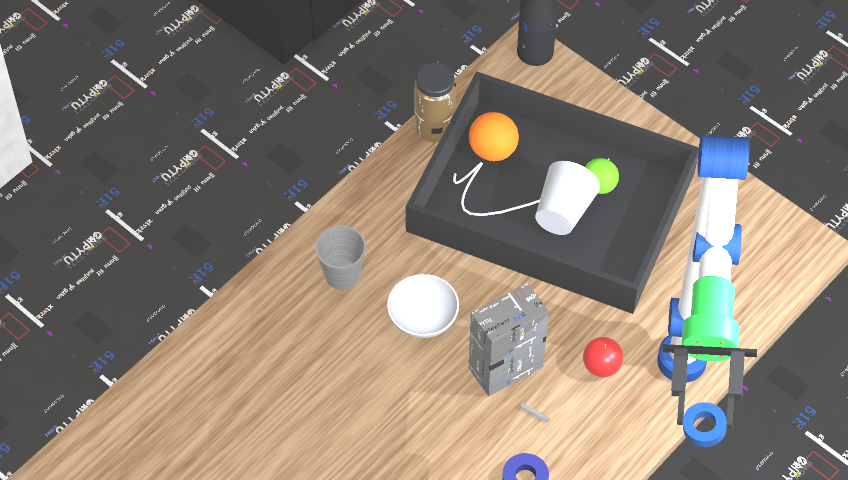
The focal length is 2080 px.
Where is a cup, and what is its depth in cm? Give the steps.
Pixel: (565, 196)
Edge pixels: (556, 233), (578, 165)
Size in pixels = √((578 − 556)² + (233 − 165)²) = 71 px
Real size ≈ 11.6 cm
Distance from the camera = focal length × real size / size in pixels = 2080 × 11.6 / 71 = 339.8 cm
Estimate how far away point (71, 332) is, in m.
4.396
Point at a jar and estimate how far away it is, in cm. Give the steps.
Pixel: (434, 100)
Edge pixels: (415, 102), (454, 102)
Size in pixels = 454 − 415 = 39 px
Real size ≈ 6.5 cm
Distance from the camera = focal length × real size / size in pixels = 2080 × 6.5 / 39 = 346.7 cm
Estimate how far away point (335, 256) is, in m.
3.401
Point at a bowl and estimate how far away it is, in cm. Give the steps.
Pixel: (423, 305)
Edge pixels: (399, 282), (446, 328)
Size in pixels = √((446 − 399)² + (328 − 282)²) = 66 px
Real size ≈ 10.7 cm
Distance from the camera = focal length × real size / size in pixels = 2080 × 10.7 / 66 = 337.2 cm
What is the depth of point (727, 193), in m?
2.896
